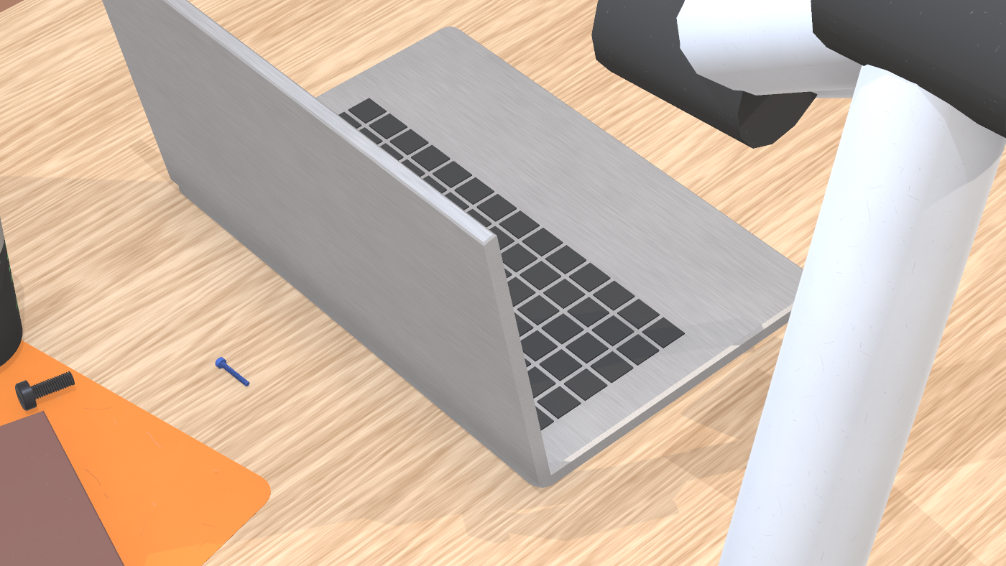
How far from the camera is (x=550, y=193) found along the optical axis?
133.1 cm

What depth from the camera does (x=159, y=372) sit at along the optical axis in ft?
4.09

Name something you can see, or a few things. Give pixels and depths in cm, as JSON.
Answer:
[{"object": "bolt", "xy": [223, 365], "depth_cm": 124.4}]

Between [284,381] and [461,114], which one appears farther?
[461,114]

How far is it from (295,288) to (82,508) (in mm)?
199

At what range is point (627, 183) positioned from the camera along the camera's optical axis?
1337 mm

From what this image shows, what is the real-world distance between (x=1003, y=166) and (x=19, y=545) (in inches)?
23.85

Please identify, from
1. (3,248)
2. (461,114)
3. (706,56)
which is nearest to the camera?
(706,56)

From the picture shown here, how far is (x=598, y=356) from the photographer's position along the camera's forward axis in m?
1.24

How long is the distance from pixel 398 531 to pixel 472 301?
147 mm

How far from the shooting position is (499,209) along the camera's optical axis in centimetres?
132.0

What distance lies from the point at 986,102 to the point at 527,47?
0.74 meters

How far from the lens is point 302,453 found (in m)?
1.21

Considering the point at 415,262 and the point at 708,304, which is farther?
the point at 708,304

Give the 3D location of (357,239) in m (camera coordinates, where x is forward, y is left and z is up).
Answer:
(1.157, 0.072, 0.021)

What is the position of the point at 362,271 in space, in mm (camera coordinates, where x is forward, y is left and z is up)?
(1182, 71, 6)

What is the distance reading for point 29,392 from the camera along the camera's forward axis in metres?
1.22

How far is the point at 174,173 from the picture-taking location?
133.2cm
